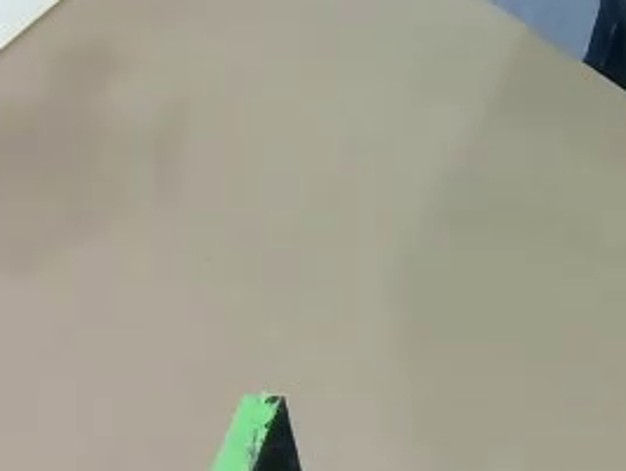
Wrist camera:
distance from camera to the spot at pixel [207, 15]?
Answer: Approximately 65.4 cm
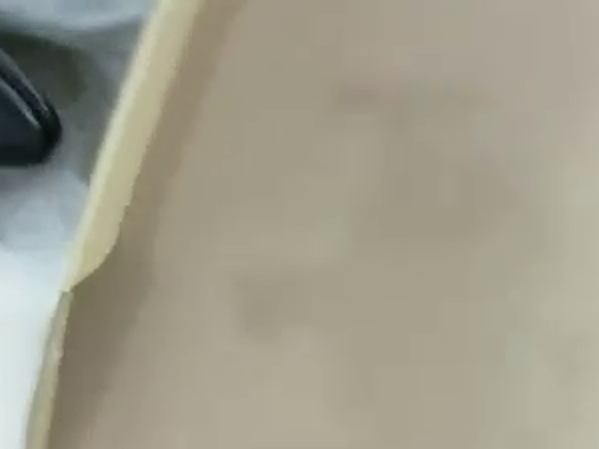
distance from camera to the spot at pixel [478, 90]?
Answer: Approximately 40.2 cm
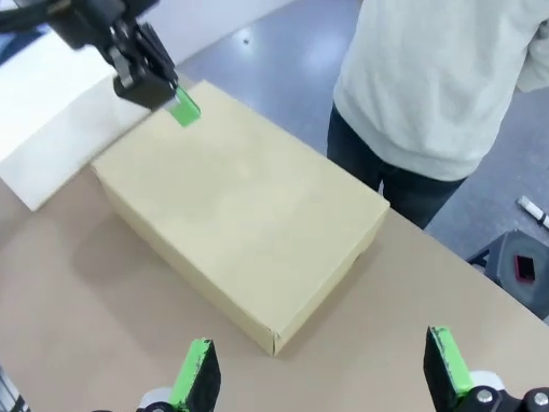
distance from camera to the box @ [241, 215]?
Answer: Approximately 45.4 cm
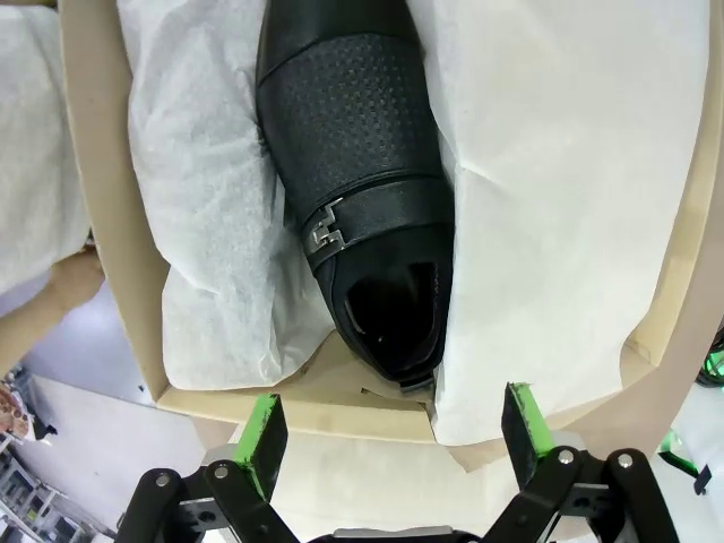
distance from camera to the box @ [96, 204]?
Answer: Approximately 21.1 cm
